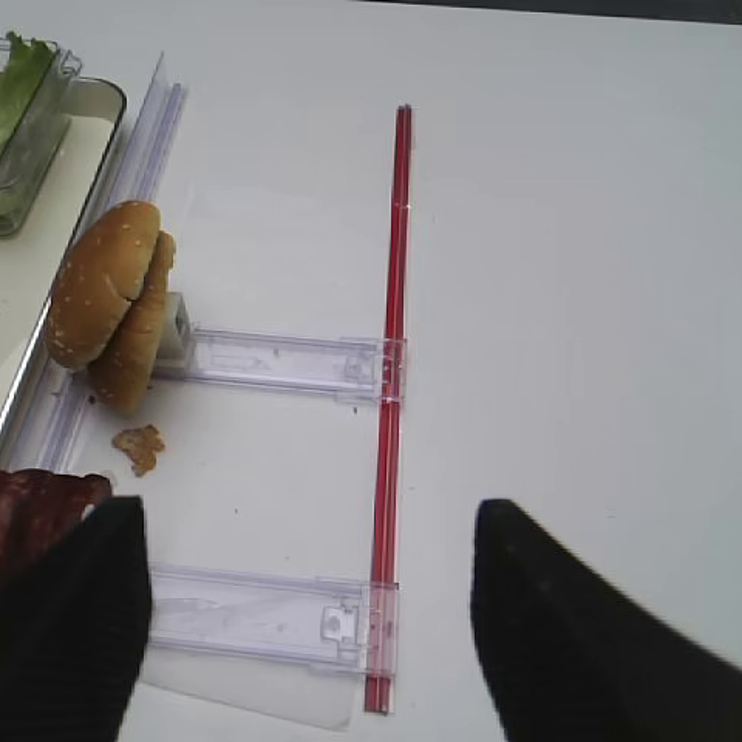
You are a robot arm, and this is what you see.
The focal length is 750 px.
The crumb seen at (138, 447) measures 0.02 meters across.
